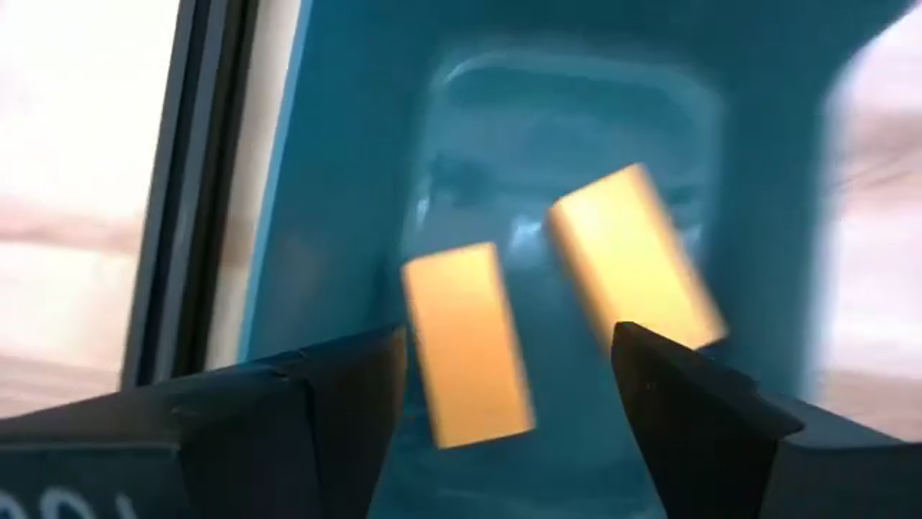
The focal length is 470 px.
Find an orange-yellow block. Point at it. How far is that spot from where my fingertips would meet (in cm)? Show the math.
Where the fingertips would meet: pixel (509, 346), depth ~ 11.0 cm
Orange-yellow block: pixel (479, 398), depth ~ 13.6 cm
Ahead = object depth - fingertip depth = 13.6 - 11.0 = 2.6 cm
Right of the fingertips ~ -0.6 cm
Down from the fingertips ~ 2.0 cm
Distance = sqrt(ahead**2 + right**2 + down**2) = sqrt(2.6**2 + (-0.6)**2 + 2.0**2) = 3.3 cm
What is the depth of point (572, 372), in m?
0.172
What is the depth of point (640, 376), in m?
0.091
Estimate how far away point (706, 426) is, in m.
0.071
